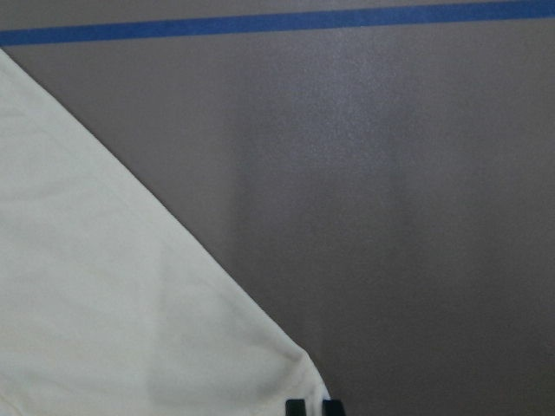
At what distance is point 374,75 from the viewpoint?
0.191 meters

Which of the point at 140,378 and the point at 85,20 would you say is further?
the point at 85,20

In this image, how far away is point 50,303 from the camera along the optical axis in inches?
7.19

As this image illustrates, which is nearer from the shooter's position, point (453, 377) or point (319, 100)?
point (453, 377)

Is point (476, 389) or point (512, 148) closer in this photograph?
point (476, 389)

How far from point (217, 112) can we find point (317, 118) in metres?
0.049

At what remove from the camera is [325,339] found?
16.5 centimetres

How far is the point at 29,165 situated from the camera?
20.1 centimetres

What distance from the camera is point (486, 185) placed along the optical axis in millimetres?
172

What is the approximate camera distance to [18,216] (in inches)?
7.69

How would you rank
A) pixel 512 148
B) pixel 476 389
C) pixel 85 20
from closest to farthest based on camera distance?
pixel 476 389 < pixel 512 148 < pixel 85 20

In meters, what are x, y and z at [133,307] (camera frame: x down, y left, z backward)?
(0.045, 0.064, -0.177)

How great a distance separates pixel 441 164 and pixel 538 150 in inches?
1.61

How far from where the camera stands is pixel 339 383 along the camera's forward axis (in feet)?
0.528

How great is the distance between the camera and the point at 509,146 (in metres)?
0.175

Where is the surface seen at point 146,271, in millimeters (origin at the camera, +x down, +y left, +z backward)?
(29, 59, -181)

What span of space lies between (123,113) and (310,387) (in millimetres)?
156

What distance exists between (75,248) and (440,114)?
0.587ft

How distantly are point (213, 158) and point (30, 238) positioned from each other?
0.314ft

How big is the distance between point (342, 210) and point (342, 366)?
0.213 feet

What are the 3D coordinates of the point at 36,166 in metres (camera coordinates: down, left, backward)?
(-0.020, 0.121, -0.200)

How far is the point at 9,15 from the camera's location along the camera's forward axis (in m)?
0.227

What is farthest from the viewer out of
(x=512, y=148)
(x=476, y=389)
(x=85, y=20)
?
(x=85, y=20)
